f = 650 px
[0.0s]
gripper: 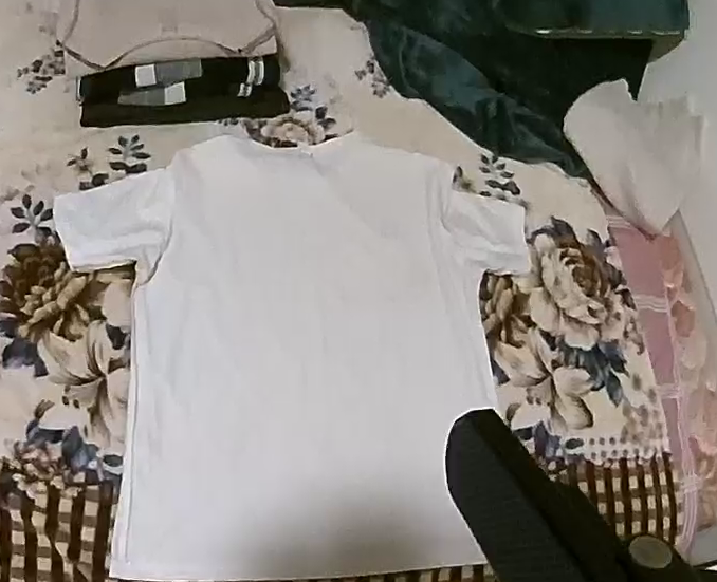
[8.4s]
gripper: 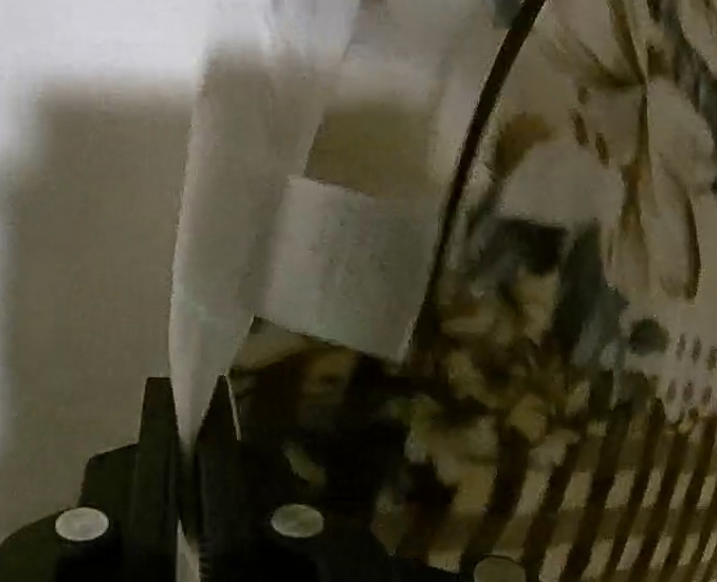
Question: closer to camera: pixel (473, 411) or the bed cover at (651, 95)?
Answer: Pixel (473, 411).

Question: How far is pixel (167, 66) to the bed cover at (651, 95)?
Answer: About 24.8 cm.

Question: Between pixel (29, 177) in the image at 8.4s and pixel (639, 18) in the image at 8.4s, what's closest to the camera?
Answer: Pixel (29, 177) in the image at 8.4s.

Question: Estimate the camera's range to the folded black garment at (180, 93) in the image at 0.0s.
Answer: About 92.6 cm.

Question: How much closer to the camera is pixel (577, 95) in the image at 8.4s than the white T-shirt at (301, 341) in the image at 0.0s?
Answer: 54.9 cm.

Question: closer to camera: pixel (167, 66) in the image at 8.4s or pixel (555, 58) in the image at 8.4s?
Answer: Pixel (167, 66) in the image at 8.4s.

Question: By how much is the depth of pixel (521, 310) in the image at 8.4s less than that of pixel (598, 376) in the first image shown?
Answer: 64.7 cm.

